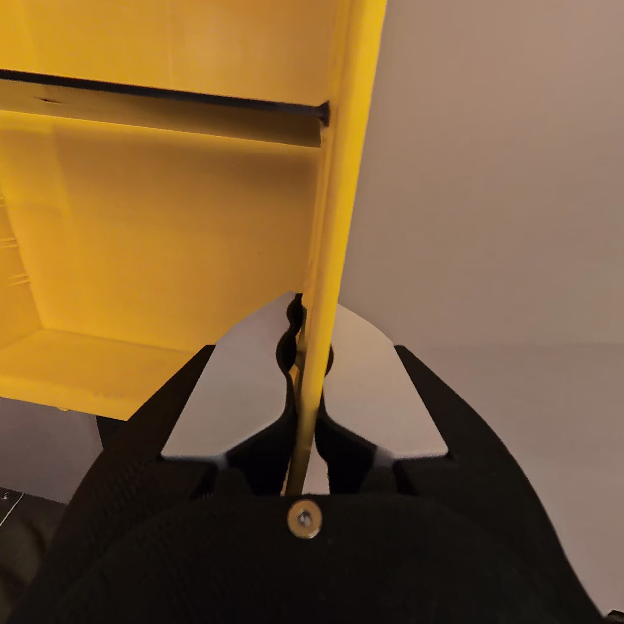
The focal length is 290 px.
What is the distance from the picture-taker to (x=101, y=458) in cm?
6.3

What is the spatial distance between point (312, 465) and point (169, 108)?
0.761ft

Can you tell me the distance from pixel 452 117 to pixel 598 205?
78 millimetres

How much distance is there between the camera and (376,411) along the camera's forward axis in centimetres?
7.4

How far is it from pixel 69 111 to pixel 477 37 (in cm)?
18.0

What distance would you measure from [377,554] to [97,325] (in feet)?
0.705

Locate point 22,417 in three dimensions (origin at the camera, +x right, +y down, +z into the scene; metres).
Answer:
(-0.260, 0.094, 0.257)

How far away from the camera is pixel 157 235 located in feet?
0.547

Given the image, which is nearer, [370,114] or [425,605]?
[425,605]

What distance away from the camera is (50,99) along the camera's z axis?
122 mm

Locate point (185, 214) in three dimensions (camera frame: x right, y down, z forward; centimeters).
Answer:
(-7.0, -5.3, 16.0)

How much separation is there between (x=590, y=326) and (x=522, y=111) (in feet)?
0.373

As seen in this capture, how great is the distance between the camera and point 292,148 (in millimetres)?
141

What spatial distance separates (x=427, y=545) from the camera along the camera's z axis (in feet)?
0.154

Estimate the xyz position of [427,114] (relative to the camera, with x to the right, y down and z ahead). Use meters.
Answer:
(0.051, -0.087, 0.131)

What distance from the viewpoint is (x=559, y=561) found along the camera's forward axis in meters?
0.048

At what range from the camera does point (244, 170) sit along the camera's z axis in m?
0.148

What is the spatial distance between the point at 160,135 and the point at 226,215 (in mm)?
48

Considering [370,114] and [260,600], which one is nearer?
[260,600]

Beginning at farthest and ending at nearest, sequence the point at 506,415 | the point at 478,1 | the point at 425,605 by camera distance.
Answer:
the point at 506,415 > the point at 478,1 > the point at 425,605

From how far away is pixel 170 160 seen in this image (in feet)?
0.494

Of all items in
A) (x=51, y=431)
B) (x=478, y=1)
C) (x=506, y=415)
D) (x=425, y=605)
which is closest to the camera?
(x=425, y=605)

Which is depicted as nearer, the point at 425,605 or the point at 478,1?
the point at 425,605
